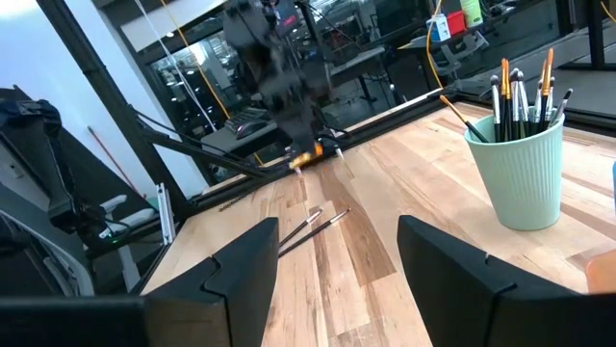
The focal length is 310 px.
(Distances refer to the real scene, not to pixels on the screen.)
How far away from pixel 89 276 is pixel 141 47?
9.299 feet

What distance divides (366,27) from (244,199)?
3.252m

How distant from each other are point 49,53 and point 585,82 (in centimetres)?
425.7

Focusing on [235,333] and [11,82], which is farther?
[11,82]

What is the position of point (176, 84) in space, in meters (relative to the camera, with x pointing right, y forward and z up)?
(-1.515, 3.421, 0.978)

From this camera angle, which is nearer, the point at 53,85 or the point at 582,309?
the point at 582,309

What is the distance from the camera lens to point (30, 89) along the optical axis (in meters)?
2.511

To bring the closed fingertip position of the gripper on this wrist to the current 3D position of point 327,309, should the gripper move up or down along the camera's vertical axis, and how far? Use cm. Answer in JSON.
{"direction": "down", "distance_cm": 12.5}

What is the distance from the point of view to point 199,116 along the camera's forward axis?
3.586 metres

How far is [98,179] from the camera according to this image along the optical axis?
1.619 m

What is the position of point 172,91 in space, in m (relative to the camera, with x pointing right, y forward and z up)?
(-1.563, 3.434, 0.908)

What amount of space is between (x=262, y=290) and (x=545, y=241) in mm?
320

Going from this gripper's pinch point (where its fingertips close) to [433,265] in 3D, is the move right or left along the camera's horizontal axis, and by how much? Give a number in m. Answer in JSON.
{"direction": "right", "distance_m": 0.020}

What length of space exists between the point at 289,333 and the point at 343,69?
1.020 metres

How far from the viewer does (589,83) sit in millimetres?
2421

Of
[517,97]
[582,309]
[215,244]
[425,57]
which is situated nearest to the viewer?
[582,309]

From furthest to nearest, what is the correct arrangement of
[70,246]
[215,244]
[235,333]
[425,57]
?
[425,57] > [70,246] > [215,244] > [235,333]

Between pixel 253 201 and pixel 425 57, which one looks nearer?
pixel 253 201

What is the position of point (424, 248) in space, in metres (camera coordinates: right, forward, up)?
(0.030, 0.086, -0.020)

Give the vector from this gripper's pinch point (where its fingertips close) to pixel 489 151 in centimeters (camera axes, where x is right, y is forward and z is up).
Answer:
(14.9, 17.8, 3.9)

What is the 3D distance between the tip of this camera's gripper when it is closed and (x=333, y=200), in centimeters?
44.3

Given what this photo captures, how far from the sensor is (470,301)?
67 mm

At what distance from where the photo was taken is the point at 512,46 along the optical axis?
3582mm

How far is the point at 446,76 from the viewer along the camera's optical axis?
3.075 m

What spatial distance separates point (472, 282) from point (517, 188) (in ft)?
0.905

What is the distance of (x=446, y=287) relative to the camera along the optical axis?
0.076m

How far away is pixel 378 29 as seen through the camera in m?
3.456
